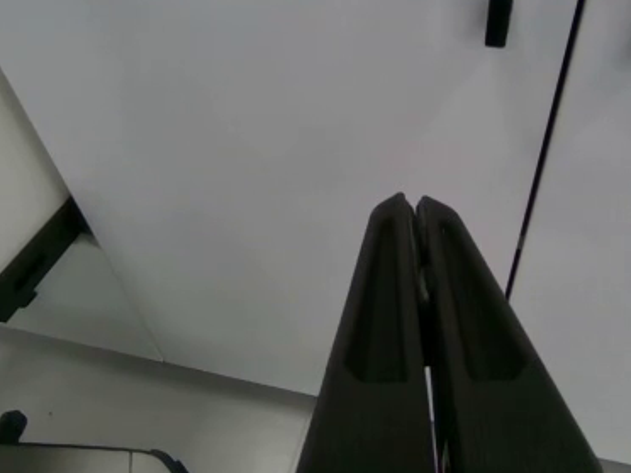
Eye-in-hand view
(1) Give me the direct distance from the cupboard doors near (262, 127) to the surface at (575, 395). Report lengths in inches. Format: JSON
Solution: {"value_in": 14.7}
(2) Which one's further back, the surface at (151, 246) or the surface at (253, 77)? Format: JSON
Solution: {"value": "surface at (151, 246)"}
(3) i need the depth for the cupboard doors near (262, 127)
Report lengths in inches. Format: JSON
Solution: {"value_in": 15.0}
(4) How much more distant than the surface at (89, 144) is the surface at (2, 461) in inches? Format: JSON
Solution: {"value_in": 3.0}
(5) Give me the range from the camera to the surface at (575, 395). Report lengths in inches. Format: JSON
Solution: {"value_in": 19.4}
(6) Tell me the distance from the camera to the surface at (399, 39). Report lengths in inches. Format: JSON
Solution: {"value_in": 11.8}
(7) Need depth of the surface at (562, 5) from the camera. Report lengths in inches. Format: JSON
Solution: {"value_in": 10.1}
